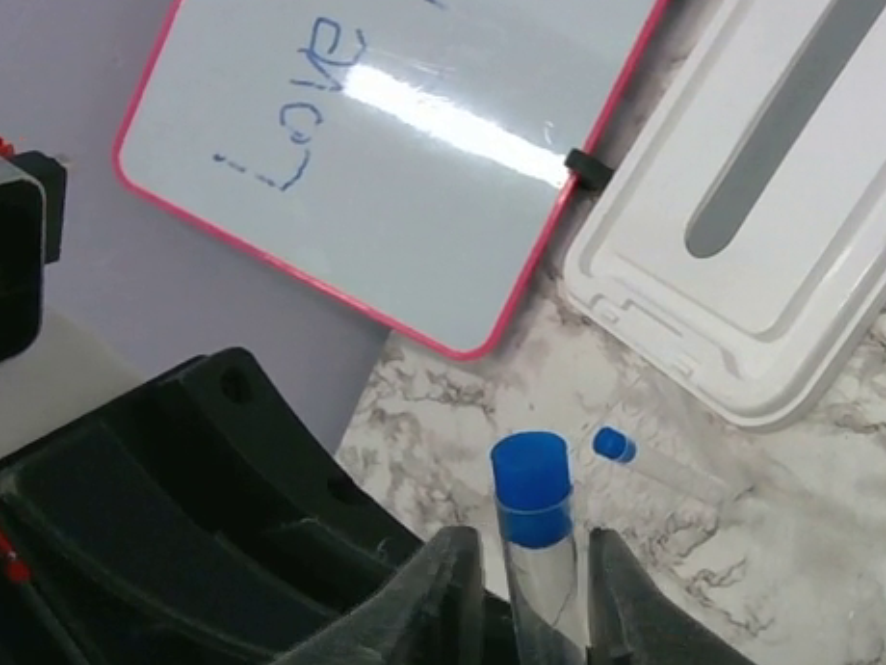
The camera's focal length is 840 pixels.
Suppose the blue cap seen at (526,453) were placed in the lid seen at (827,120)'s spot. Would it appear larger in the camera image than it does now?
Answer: no
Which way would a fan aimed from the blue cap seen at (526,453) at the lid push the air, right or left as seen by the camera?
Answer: right
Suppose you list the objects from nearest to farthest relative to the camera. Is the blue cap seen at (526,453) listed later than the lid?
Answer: no
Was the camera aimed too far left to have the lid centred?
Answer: yes
